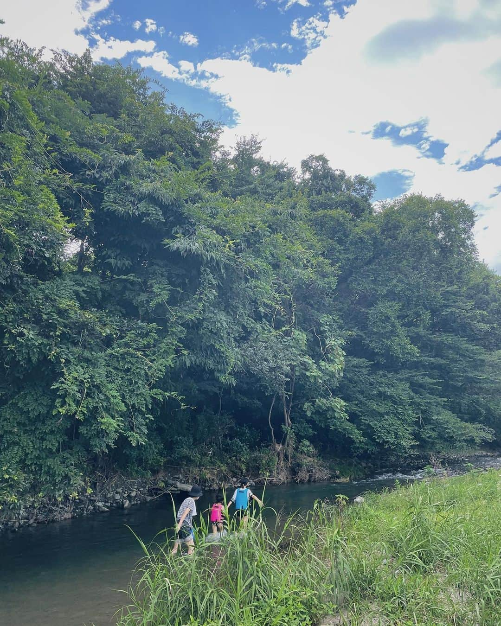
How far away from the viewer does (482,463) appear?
58.9ft

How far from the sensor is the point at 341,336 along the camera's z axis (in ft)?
59.3

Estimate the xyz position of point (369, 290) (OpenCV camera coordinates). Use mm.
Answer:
(5803, -1075, 19250)

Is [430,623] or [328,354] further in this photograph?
[328,354]

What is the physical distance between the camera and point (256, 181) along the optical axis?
19812mm

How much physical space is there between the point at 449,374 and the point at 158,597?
64.2 feet

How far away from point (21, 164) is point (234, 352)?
737 cm

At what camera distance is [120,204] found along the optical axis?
11312 mm

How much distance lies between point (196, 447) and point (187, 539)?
9.03 meters

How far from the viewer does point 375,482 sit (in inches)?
586

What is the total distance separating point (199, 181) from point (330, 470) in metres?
12.7

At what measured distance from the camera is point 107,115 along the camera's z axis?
14.1 meters

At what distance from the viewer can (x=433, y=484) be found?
9266 millimetres

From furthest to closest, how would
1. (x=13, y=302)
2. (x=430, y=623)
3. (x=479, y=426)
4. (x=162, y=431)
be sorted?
(x=479, y=426) → (x=162, y=431) → (x=13, y=302) → (x=430, y=623)

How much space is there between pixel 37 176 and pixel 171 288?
14.4 feet

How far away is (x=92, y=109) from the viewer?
45.3ft

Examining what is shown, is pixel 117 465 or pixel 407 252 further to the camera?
pixel 407 252

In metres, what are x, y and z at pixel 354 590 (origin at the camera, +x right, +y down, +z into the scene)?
(1.06, 2.83, 4.04)

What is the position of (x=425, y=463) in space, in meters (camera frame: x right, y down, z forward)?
(8.15, 6.98, 18.36)

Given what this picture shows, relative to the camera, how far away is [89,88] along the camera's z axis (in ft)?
45.0

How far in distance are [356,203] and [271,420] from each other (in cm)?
1261

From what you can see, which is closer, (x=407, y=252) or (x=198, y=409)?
(x=198, y=409)

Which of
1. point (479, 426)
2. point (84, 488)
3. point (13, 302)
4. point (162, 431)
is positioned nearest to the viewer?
point (13, 302)
